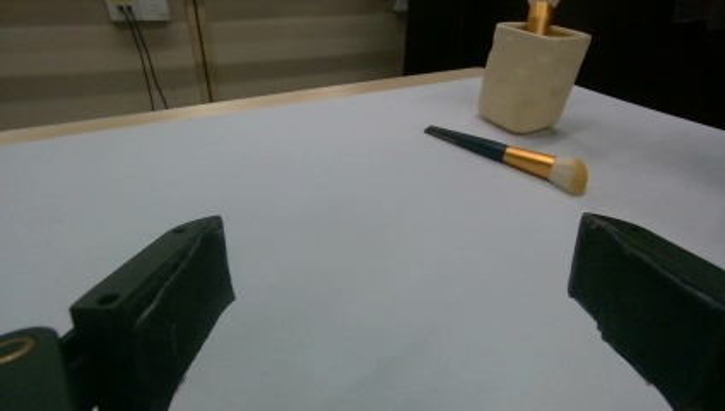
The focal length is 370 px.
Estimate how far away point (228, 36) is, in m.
1.363
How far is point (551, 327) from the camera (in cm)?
21.0
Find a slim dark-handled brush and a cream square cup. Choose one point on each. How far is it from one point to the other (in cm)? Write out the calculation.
Slim dark-handled brush: at (513, 156), depth ≈ 35.9 cm
Cream square cup: at (532, 76), depth ≈ 39.0 cm
Gap across the image ≈ 9.5 cm
Depth gap = 39.0 - 35.9 = 3.1 cm
Straight-line distance = sqrt(gap across the image^2 + depth gap^2) = sqrt(9.5^2 + 3.1^2) = 10.0 cm
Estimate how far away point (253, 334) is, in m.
0.194
